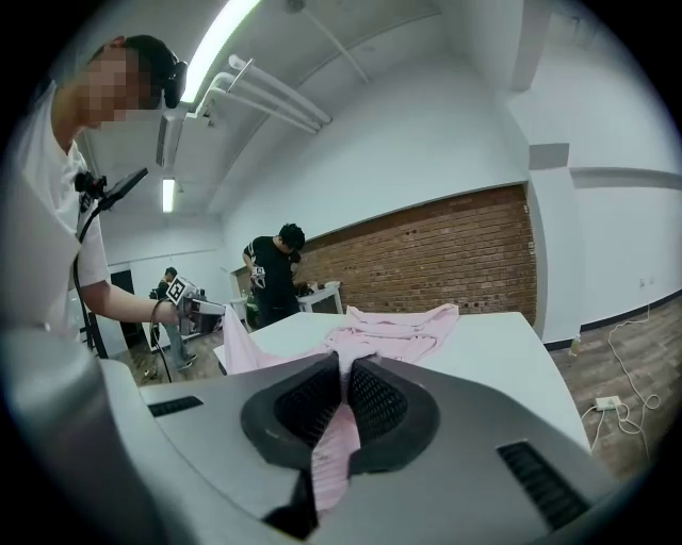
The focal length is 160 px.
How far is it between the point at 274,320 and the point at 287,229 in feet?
2.714

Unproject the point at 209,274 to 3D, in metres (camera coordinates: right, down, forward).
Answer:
(-3.477, -0.035, 3.420)

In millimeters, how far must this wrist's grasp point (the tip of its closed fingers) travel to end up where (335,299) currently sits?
1929

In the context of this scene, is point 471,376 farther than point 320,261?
No

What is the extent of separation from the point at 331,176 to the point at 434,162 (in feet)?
3.535

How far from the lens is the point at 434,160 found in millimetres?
1103

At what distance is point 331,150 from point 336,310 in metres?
1.962

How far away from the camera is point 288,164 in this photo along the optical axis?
1.972 meters

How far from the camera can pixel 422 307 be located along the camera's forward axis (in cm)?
152.7

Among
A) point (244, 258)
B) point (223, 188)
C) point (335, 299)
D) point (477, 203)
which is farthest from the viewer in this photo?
point (223, 188)

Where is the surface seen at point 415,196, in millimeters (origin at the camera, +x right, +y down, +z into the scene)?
(616, -697, 1269)

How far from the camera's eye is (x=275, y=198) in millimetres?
2239

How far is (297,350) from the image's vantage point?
56.3 cm

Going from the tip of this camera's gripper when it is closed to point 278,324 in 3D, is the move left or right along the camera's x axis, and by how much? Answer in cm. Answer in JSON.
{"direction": "left", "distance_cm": 40.3}

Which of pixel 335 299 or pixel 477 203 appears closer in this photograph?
pixel 477 203

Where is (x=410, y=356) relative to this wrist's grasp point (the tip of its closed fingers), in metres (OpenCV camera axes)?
(0.181, 0.161, 0.278)

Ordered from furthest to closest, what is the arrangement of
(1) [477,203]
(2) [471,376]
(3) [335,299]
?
(3) [335,299], (1) [477,203], (2) [471,376]

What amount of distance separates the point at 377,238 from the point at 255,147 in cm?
237.7

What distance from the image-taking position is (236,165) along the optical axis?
2167 millimetres

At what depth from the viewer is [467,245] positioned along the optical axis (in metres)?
1.209

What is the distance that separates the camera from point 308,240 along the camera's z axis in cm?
204.2

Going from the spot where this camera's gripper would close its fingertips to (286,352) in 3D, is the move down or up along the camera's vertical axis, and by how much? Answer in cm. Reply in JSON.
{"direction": "down", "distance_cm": 24.1}

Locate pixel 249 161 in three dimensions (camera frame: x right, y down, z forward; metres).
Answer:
(-1.628, -1.960, 2.182)

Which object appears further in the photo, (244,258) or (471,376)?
(244,258)

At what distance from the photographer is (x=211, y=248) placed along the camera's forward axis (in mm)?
3498

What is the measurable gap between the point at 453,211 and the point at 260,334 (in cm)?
173.2

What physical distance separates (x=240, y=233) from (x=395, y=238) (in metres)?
3.242
